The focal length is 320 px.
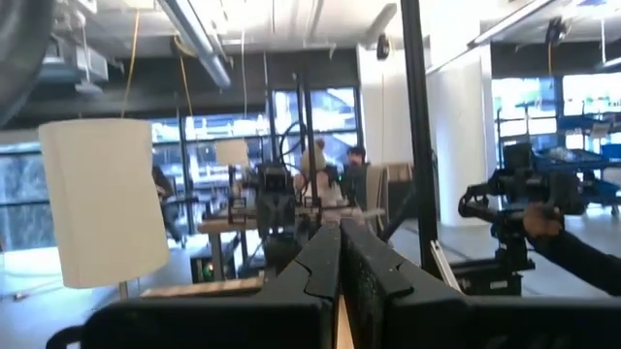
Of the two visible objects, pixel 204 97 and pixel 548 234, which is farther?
pixel 204 97

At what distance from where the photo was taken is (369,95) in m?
4.29

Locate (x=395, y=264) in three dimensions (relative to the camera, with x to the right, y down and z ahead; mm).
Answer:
(19, 20, 73)

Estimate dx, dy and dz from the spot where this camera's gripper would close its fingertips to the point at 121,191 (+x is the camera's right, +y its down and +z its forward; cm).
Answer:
(-30.2, 0.2, 36.8)

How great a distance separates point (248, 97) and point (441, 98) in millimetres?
2534

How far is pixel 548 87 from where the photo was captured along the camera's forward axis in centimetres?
421.8

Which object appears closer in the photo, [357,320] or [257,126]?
[357,320]

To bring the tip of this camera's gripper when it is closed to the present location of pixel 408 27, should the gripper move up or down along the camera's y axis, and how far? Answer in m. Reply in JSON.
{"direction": "up", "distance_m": 0.395}

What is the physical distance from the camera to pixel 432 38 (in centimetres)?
383.4

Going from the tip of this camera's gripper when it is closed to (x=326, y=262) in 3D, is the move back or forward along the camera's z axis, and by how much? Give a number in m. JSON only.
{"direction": "back", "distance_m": 0.036}

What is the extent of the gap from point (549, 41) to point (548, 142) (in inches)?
53.24

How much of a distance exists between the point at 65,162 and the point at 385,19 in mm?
4118

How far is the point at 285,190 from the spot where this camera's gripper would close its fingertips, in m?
0.54

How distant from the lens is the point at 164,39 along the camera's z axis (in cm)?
398.8

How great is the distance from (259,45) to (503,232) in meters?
4.09

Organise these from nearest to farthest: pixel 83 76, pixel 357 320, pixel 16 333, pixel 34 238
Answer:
pixel 357 320
pixel 16 333
pixel 34 238
pixel 83 76

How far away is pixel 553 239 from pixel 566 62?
488.7 cm

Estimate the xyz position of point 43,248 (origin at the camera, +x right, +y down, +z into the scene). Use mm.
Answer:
(-3199, 845, 3692)

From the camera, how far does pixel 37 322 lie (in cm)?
260.9

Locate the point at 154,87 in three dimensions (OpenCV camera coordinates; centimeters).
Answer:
(-207.3, -118.2, 410.5)

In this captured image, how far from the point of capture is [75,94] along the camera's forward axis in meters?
4.01

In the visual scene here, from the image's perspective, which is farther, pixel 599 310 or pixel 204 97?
pixel 204 97

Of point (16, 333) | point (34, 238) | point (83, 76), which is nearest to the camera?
point (16, 333)

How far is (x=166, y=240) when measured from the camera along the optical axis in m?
0.55

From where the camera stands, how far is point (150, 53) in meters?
4.11

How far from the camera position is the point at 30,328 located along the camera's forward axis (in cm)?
252.1

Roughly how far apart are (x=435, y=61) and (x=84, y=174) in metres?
4.10
